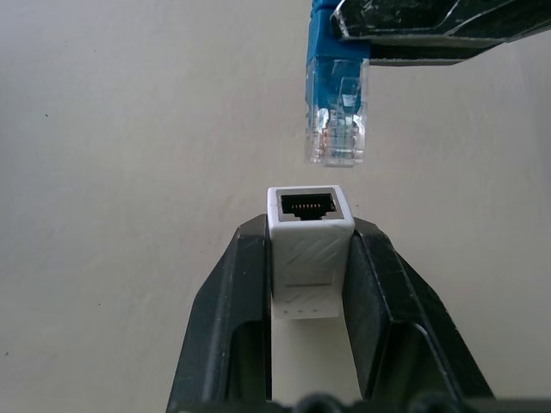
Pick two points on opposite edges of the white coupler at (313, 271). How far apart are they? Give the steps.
Real span ≈ 3.7 cm
Opposite edges: (308, 186), (316, 318)
Apparent span = √((316 − 308)² + (318 − 186)²) = 132 px
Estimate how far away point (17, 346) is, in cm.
9.5
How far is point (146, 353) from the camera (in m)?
0.097
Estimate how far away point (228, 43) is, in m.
0.156
